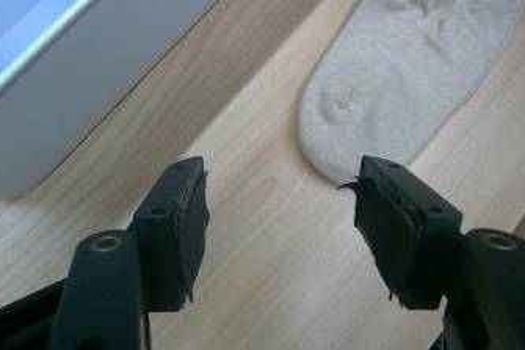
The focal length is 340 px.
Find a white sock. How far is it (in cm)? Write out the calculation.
Pixel: (403, 69)
Opposite edges: (342, 33), (455, 109)
Span in pixels = √((455 - 342)² + (109 - 33)²) = 136 px
Real span ≈ 8.2 cm
Depth = focal length × real span / span in pixels = 340 × 8.2 / 136 = 20.5 cm
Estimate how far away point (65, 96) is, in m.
0.136
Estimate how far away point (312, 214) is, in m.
0.187
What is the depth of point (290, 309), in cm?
17.9
